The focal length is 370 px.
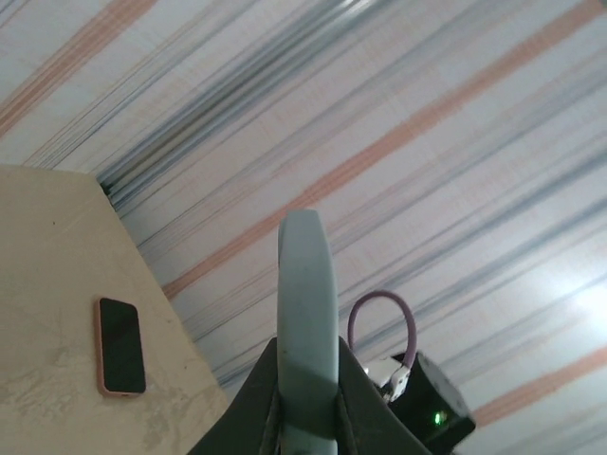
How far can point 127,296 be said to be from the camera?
2.054 ft

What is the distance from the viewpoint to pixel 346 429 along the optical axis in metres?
0.064

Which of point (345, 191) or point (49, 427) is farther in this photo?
point (345, 191)

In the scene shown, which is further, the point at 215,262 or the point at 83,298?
the point at 215,262

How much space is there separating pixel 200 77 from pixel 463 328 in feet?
2.185

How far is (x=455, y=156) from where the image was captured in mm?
679

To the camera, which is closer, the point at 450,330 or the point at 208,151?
the point at 450,330

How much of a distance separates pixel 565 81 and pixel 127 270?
847 mm

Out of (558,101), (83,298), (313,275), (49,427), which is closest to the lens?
(313,275)

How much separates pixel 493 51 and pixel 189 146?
60.7 cm

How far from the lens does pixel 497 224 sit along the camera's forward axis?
67.1 centimetres

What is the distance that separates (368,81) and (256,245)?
1.265ft

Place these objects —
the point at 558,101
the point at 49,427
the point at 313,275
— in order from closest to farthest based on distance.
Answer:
the point at 313,275 → the point at 49,427 → the point at 558,101

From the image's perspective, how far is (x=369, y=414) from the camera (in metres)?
0.064

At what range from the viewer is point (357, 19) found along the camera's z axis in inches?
27.37

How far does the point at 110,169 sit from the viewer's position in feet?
2.468

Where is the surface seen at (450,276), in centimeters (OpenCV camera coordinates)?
(28.1, 9.6, 69.0)

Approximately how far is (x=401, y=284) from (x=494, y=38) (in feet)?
1.570

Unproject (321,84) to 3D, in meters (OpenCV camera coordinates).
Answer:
(0.043, -0.272, 0.714)

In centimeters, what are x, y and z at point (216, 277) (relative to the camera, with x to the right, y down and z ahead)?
(-17.3, 10.9, 77.0)

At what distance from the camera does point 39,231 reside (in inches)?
21.33

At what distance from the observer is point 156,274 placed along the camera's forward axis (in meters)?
0.794

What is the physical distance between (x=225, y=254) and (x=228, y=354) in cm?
21.2
